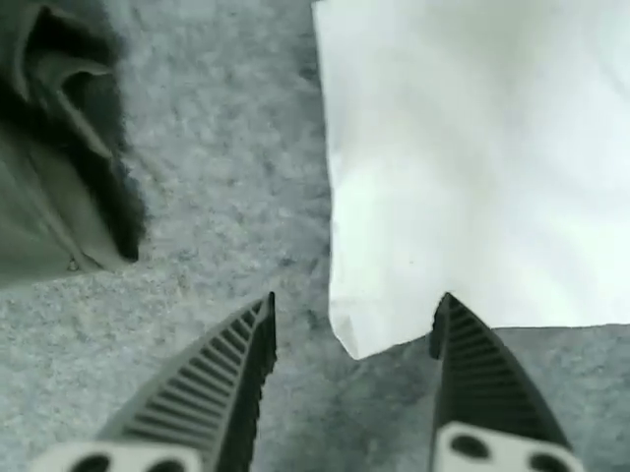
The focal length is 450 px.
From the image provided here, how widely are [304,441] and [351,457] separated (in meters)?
0.03

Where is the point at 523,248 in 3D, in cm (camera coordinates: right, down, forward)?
(8.7, 0.6, 18.0)

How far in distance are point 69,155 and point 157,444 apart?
4.35 inches

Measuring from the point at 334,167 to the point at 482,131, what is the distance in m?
0.05

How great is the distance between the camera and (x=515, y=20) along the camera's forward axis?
141 mm

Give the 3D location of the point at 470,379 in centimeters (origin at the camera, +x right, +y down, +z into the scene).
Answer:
(3.3, 3.0, 9.2)

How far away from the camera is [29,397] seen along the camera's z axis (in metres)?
0.20

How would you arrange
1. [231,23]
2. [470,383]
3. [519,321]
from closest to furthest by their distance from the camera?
[470,383], [231,23], [519,321]

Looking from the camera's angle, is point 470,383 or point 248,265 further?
point 248,265

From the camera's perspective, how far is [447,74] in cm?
14.9

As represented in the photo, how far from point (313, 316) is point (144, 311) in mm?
73

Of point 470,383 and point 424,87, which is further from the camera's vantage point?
point 424,87

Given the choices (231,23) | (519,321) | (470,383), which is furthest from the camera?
(519,321)

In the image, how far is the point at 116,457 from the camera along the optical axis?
0.233 ft

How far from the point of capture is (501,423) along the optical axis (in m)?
0.08

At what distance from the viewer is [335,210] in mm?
171

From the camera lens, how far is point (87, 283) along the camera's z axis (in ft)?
0.60

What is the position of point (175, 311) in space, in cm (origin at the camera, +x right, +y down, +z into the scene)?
(-5.6, 3.3, 19.3)

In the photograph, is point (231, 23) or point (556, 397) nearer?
point (231, 23)

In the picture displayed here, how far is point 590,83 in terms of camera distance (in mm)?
149

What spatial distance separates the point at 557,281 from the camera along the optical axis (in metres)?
0.19

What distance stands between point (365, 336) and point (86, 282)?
0.12m

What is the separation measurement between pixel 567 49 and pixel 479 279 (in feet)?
0.29
